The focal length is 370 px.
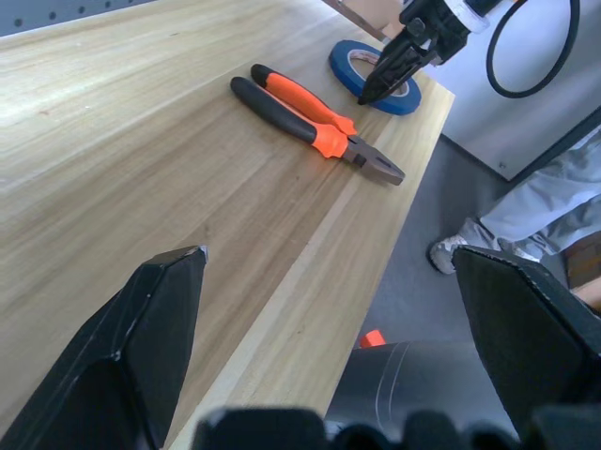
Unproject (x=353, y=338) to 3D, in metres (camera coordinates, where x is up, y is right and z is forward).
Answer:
(-0.065, 0.031, 0.215)

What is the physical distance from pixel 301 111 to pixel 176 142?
0.389 feet

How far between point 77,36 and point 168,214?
0.165 meters

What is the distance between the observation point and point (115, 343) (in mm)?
60

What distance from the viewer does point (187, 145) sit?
0.246 meters

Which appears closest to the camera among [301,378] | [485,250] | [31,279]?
[485,250]

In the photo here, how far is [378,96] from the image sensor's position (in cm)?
35.4

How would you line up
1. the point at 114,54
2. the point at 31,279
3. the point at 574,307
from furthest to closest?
1. the point at 114,54
2. the point at 31,279
3. the point at 574,307

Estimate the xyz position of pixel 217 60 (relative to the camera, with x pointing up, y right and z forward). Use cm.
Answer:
(14.5, -7.2, 31.8)

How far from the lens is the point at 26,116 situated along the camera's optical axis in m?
0.208

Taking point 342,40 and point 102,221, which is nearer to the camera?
point 102,221

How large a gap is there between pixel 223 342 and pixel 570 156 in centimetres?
133.4

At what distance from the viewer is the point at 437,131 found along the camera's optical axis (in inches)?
16.33

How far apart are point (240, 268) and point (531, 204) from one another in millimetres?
1292

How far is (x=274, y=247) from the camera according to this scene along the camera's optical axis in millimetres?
229

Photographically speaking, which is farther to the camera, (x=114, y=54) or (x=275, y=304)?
(x=114, y=54)

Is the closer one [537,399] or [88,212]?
[537,399]

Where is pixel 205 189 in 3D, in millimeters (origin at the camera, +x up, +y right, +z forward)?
(23, -60, 232)

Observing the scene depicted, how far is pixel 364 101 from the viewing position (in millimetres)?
368

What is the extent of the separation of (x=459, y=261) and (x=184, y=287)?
0.240 ft

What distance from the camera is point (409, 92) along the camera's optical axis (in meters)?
0.421

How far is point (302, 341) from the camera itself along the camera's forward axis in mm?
201

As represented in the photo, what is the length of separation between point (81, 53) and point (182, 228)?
15.6cm
